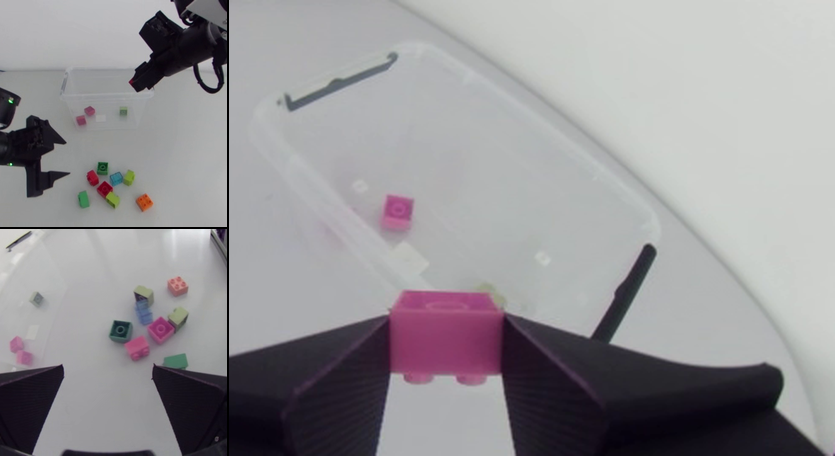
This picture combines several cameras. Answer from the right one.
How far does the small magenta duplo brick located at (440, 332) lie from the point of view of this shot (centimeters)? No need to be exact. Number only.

9

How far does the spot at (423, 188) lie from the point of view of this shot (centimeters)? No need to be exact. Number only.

42

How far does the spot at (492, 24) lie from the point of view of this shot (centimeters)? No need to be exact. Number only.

63

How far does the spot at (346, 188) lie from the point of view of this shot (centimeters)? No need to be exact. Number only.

39

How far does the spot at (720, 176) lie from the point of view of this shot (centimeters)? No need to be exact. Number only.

55

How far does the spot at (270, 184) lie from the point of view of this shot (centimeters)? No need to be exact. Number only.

37

